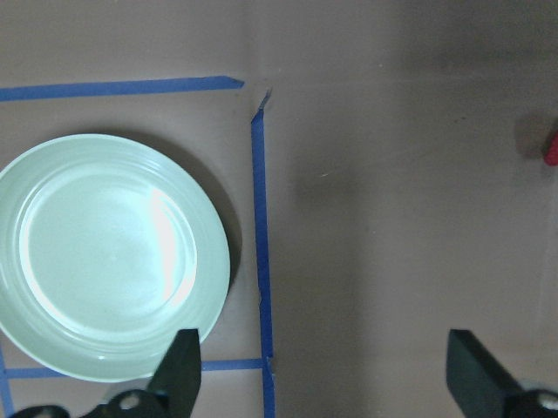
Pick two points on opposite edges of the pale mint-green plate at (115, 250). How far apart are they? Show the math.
Real span ≈ 20.1 cm
Edge pixels: (114, 137), (114, 380)
Span in pixels = 380 - 137 = 243 px
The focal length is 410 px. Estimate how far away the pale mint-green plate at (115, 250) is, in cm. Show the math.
Distance = focal length * real span / span in pixels = 410 * 20.1 / 243 = 33.9 cm
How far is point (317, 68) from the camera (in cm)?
30.8
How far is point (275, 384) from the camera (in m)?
0.370
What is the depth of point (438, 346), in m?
0.362
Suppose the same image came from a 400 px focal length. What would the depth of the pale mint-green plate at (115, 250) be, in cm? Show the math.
Distance = focal length * real span / span in pixels = 400 * 20.1 / 243 = 33.1 cm
